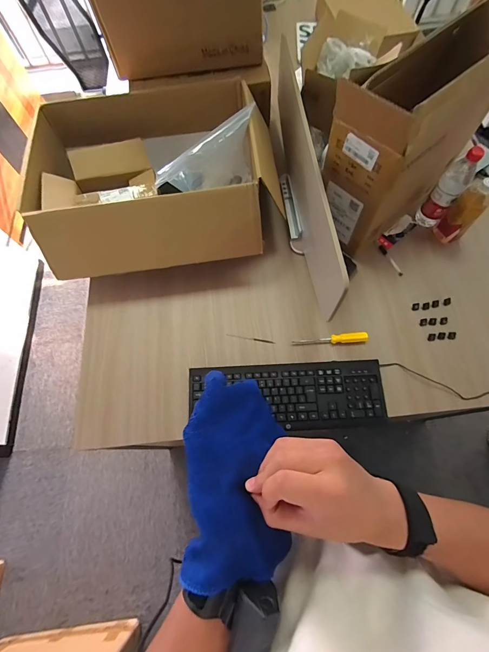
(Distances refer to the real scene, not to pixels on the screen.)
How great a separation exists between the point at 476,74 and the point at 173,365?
82.3 cm

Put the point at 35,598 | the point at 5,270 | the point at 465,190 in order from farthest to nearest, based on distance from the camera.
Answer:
the point at 5,270 > the point at 35,598 > the point at 465,190

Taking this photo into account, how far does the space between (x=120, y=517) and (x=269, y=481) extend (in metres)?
1.379

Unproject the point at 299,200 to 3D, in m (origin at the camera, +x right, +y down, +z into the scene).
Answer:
(0.152, -0.344, 0.866)

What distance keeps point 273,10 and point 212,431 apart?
5.988ft

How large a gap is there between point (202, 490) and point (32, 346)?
164.1 centimetres

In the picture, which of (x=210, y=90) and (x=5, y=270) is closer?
(x=210, y=90)

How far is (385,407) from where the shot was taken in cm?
71.8

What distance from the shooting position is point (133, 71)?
2.758 feet

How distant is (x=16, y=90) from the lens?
6.334 ft

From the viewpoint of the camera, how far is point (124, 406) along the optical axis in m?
0.744

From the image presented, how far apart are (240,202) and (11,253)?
137.6 cm

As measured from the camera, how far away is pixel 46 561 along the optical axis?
1.244 metres

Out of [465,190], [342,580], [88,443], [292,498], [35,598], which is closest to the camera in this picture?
[292,498]

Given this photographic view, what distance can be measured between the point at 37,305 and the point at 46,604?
1287mm

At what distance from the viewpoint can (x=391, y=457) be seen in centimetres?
142.7

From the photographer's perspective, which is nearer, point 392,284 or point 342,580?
point 342,580

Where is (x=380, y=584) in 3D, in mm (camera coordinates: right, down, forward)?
(128, 245, 299)

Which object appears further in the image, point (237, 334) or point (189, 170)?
point (237, 334)

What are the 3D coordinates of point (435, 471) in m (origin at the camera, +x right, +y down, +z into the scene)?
(0.834, 0.637, 1.379)

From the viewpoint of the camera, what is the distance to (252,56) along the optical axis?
0.843m

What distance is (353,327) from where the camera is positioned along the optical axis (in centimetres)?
79.9

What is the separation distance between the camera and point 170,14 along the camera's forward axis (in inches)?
29.82
